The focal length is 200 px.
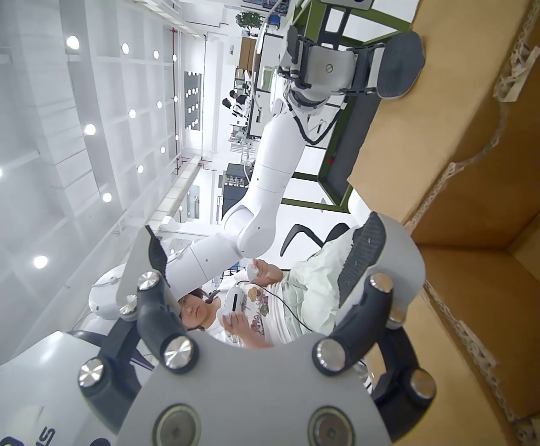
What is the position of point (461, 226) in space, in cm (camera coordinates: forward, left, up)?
(18.7, -20.2, -1.2)

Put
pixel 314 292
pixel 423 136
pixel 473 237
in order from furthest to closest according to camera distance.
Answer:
pixel 314 292 → pixel 473 237 → pixel 423 136

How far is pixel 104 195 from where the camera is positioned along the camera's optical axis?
14.866 feet

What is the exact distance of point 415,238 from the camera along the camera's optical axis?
190 millimetres

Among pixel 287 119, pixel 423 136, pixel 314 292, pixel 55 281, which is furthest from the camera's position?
pixel 55 281

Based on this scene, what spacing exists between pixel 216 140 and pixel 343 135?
6174mm

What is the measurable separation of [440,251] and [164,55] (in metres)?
7.674

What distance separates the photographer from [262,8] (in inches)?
150.26

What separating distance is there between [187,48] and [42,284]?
6.756 metres

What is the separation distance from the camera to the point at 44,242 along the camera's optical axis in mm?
3341

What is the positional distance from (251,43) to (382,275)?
1.701 metres

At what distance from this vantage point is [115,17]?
149.56 inches

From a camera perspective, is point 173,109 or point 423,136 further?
point 173,109

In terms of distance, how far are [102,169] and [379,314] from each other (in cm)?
581.6

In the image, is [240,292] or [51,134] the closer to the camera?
[240,292]

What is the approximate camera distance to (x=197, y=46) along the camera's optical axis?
556.9 centimetres

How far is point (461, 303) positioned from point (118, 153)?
597.0 cm

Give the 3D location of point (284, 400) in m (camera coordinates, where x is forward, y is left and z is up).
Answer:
(0.049, -0.006, -0.048)

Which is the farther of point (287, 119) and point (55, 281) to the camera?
point (55, 281)

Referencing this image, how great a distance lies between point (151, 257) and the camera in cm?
9.6

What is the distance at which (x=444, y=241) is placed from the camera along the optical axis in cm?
19.6

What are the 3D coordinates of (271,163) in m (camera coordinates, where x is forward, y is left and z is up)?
(0.382, -0.016, 0.098)

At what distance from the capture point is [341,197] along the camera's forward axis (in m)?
0.859
